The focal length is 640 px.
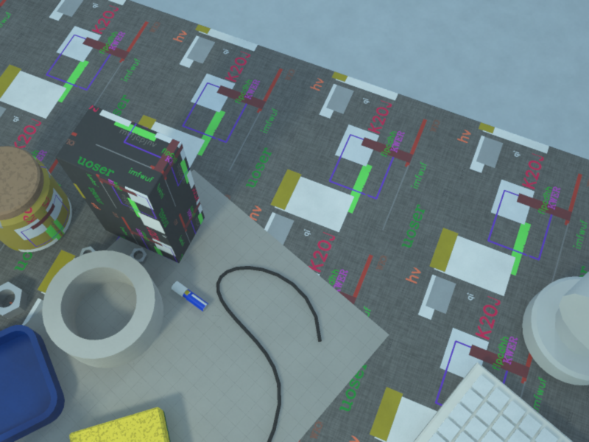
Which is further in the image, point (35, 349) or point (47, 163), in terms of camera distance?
point (47, 163)

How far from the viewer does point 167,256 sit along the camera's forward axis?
0.707 metres

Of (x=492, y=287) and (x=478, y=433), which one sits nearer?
(x=478, y=433)

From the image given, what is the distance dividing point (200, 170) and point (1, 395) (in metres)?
0.321

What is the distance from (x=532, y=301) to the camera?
2.216ft

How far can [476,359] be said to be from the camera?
67.1 cm

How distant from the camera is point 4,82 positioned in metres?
0.807

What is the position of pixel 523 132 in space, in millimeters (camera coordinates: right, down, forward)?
(573, -222, 1601)

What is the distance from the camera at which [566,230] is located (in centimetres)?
73.0

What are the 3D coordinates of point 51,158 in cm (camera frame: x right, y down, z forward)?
(-29.1, -7.4, 76.4)

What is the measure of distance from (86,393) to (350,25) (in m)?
1.339

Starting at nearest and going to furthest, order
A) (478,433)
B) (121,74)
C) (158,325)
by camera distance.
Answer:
(478,433), (158,325), (121,74)

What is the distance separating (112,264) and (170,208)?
9.8 cm

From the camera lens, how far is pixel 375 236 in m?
0.726

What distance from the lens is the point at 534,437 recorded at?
2.056 ft

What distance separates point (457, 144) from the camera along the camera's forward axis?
2.540ft

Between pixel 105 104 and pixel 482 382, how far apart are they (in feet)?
1.787
